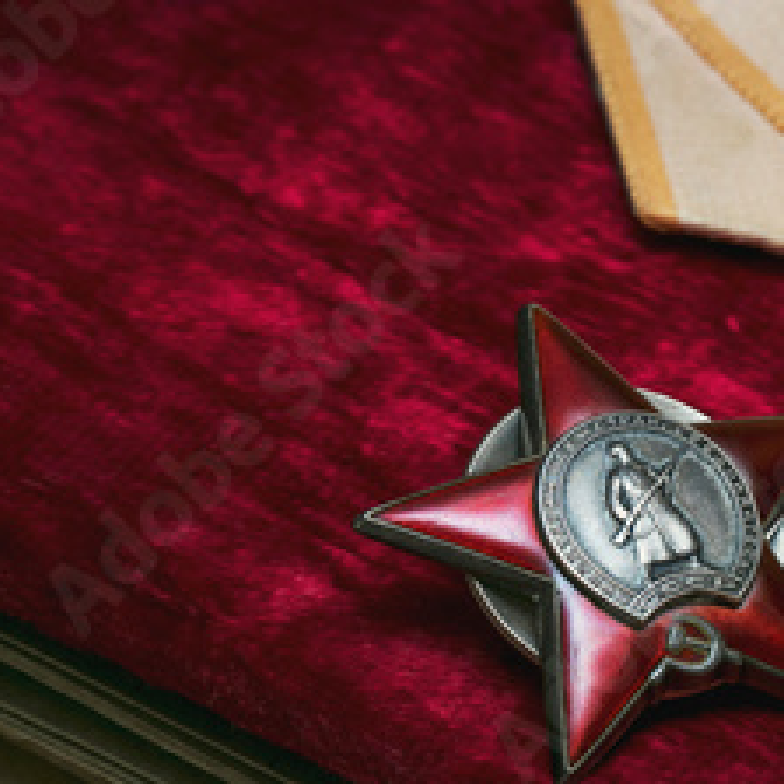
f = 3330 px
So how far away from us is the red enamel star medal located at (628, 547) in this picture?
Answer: 32.0 centimeters.
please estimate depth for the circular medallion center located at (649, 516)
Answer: 32.2 centimeters.
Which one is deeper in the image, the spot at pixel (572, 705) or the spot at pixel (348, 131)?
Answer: The spot at pixel (348, 131).
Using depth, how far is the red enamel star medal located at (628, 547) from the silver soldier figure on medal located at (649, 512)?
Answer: 0.5 centimeters.
